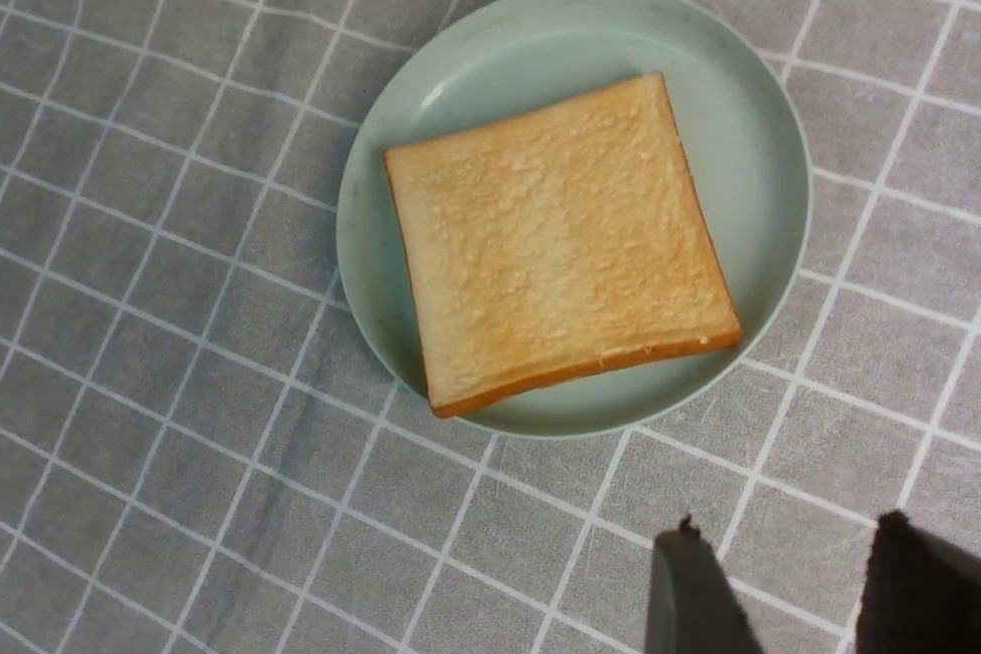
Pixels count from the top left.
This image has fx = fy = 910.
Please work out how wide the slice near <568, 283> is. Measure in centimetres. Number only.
10.8
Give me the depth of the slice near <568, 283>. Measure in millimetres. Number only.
333
